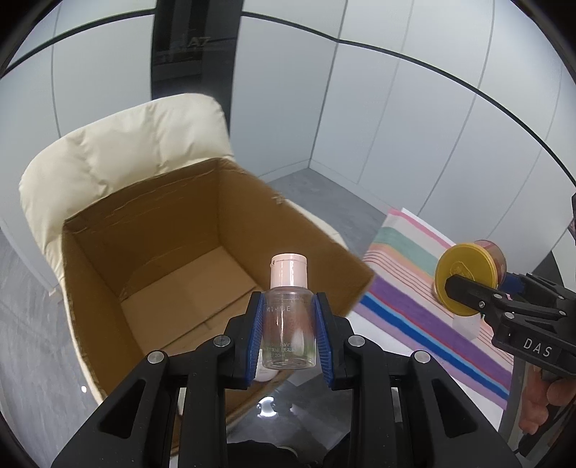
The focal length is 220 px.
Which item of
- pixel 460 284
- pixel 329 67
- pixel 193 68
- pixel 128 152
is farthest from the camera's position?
pixel 329 67

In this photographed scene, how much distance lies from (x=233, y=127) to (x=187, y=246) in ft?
2.608

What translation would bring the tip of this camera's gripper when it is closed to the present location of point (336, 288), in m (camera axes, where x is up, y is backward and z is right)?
(-0.023, -0.141, 0.063)

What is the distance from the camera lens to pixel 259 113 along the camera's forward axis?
101.0 cm

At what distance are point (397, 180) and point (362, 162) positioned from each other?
271 mm

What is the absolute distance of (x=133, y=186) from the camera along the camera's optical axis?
9.78 inches

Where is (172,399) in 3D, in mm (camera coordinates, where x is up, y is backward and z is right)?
(-54, -55, -40)

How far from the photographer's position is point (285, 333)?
103 millimetres

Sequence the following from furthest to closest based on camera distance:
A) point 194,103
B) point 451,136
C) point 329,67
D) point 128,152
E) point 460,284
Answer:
point 329,67 > point 451,136 > point 194,103 > point 128,152 > point 460,284

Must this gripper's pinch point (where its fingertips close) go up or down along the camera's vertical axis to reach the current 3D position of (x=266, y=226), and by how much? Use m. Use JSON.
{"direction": "up", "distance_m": 0.059}

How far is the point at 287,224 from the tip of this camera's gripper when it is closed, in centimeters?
16.9

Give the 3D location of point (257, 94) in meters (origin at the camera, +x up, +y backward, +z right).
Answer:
(0.739, -0.911, -0.141)

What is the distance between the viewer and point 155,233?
332 millimetres

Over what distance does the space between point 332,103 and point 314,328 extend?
154.2 centimetres

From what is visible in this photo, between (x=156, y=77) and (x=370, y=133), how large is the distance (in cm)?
120.4

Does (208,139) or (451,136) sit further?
(451,136)

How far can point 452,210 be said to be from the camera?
1.034m

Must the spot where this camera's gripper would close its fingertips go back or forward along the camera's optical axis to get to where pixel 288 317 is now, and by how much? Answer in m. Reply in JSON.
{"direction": "back", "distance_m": 0.025}

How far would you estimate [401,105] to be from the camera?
95.3 centimetres

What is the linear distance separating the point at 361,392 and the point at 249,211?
31.0cm

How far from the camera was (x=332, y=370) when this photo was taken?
2.57 inches

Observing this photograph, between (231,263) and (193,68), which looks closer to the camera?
(231,263)

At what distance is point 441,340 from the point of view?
347 millimetres

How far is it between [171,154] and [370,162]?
1.238m

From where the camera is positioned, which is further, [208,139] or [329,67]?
[329,67]

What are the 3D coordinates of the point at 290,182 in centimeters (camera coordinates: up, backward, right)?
(41.8, -148.6, 2.7)

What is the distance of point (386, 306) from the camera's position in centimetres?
39.2
